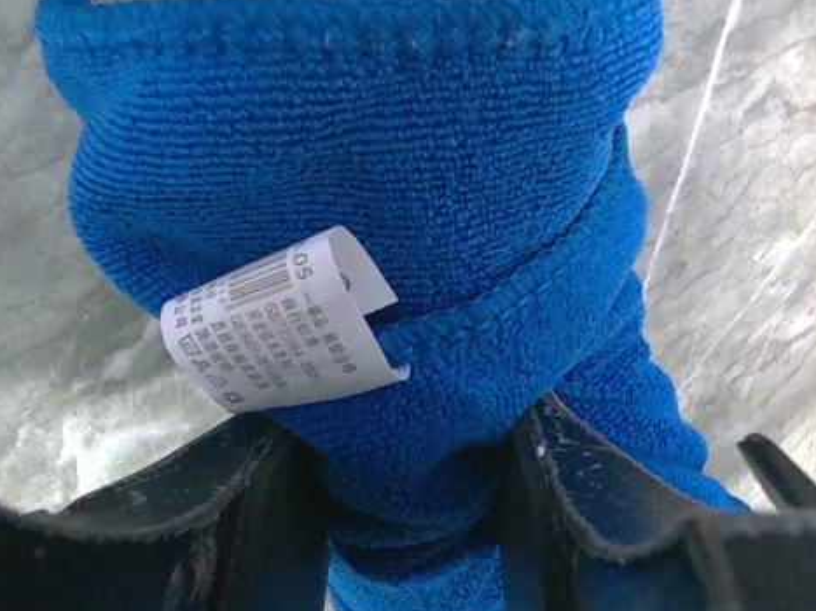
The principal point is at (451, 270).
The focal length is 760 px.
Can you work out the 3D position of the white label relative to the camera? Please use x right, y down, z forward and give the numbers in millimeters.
(-22, 7, 95)
